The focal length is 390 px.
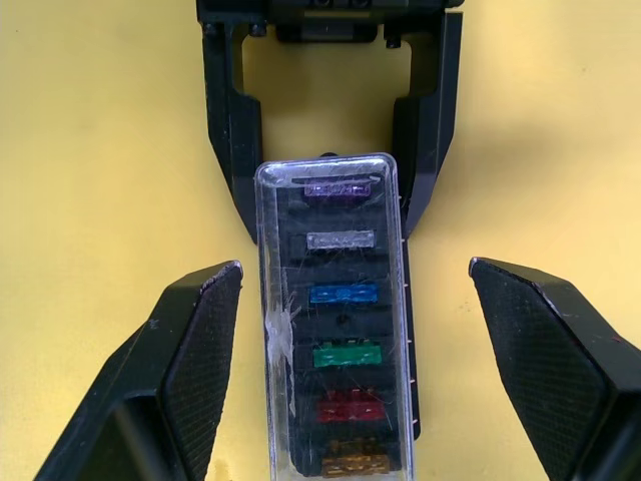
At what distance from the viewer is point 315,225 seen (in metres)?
0.118

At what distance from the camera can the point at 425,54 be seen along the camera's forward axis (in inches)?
5.00

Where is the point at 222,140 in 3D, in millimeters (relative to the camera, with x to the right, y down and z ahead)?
(-31, -31, 125)

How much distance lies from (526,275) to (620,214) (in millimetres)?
105

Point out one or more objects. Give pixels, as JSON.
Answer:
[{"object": "transparent rectangular plastic cover", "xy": [336, 320]}]

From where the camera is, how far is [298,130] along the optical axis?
15.0 cm

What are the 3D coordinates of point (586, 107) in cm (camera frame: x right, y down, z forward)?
(10.6, -5.2, 15.5)

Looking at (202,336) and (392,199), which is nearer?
(202,336)

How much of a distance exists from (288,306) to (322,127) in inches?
2.81

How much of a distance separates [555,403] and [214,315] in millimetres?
66

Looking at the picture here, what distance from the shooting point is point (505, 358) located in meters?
0.086

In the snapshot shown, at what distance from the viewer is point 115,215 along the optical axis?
0.475 ft

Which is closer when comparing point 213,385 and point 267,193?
point 213,385

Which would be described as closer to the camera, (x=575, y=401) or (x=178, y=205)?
(x=575, y=401)

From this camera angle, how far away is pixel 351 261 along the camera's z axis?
11.7 centimetres

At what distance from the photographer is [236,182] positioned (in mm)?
127

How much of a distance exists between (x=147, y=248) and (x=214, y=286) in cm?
7.6

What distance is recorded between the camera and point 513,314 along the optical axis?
8.2 centimetres
